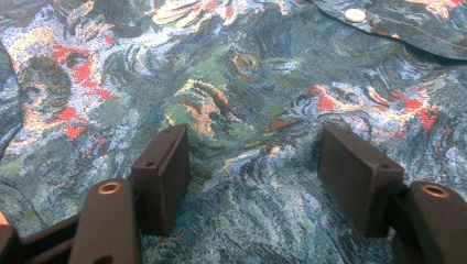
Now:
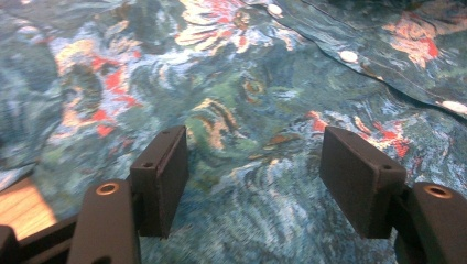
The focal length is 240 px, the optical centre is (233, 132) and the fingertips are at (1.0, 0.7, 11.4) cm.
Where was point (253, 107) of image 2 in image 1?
[248, 83]
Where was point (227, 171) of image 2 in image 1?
[220, 163]
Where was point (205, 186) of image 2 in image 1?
[196, 183]
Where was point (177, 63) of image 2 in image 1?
[156, 44]
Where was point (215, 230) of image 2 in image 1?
[210, 234]
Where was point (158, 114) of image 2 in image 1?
[136, 106]
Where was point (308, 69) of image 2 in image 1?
[309, 35]
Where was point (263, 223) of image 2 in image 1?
[267, 222]
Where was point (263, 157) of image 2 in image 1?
[262, 145]
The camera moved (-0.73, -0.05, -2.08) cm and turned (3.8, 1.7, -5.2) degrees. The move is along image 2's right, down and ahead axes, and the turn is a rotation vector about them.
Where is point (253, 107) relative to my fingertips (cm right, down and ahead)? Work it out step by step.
Match in image 1: (248, 83)
Lens distortion: small
With the camera's turn undone = (248, 83) rotated by (-3.8, -1.7, 5.2) degrees = (244, 101)
Parallax in x = 244 − 253 = -9 px, too small to triangulate
Estimated depth ≈ 15.1 cm
Right of the camera = (x − centre x) × depth ÷ focal length = (253 − 233) × 15.1 ÷ 240 = 1.3 cm
Down from the camera = (y − centre y) × depth ÷ focal length = (107 − 132) × 15.1 ÷ 240 = -1.6 cm
From the fingertips = (right, down, depth) − fingertips = (1.3, -1.6, 15.1) − (1.0, 0.7, 11.4) = (0.3, -2.3, 3.7) cm
Would the fingertips close on that exact spot? no
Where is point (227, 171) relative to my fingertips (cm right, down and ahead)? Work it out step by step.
Match in image 1: (220, 163)
Lens distortion: small
With the camera's turn undone = (220, 163) rotated by (-3.8, -1.7, 5.2) degrees = (209, 178)
Parallax in x = 209 − 227 = -18 px
Pixels from centre = 209 − 233 = -24 px
Depth = (focal length × move right − pixels from centre × move ahead) ÷ parallax = (240 × (-0.73) − (-24) × (-2.08)) ÷ (-18) = (-175.2 − 49.92) ÷ (-18) = -225.12 ÷ (-18) = 12.5 cm
Right of the camera = (x − centre x) × depth ÷ focal length = (227 − 233) × 12.5 ÷ 240 = -0.3 cm
Down from the camera = (y − centre y) × depth ÷ focal length = (171 − 132) × 12.5 ÷ 240 = 2.0 cm
From the fingertips = (right, down, depth) − fingertips = (-0.3, 2.0, 12.5) − (1.0, 0.7, 11.4) = (-1.3, 1.3, 1.1) cm
Would the fingertips close on that exact spot? maybe
